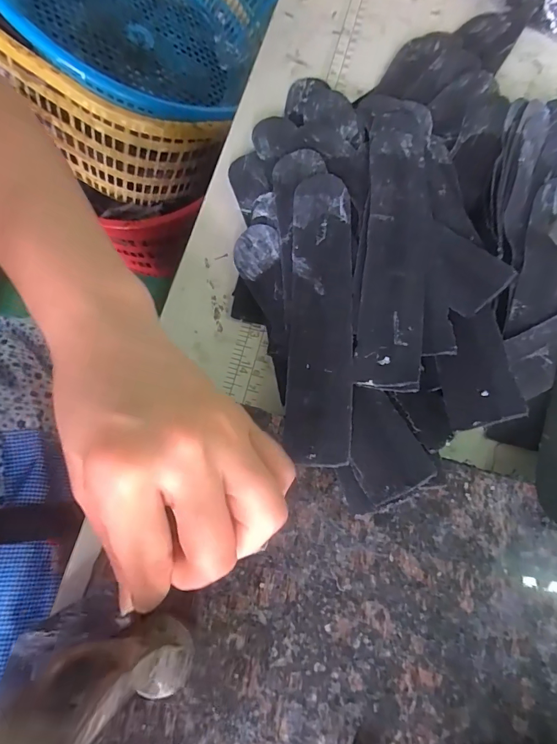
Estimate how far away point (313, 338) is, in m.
0.24
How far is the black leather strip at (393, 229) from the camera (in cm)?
26.1
